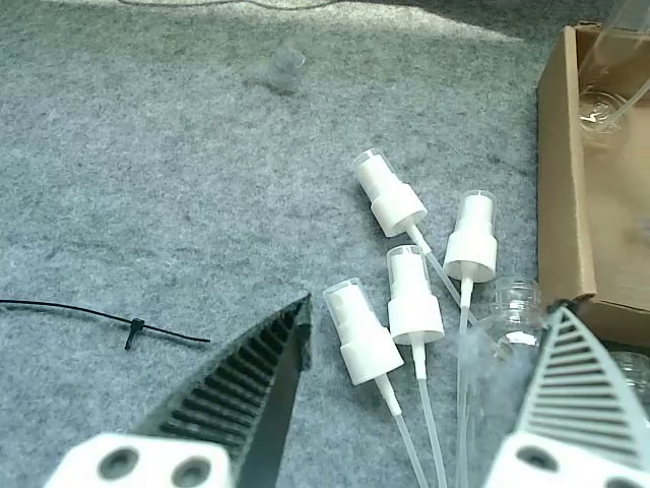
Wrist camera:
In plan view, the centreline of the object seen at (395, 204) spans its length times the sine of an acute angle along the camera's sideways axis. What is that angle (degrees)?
30
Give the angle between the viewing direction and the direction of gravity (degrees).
26
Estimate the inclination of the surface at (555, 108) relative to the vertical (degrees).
3
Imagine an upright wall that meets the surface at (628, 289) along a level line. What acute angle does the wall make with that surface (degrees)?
89
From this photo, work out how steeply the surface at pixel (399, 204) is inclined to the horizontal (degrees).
17
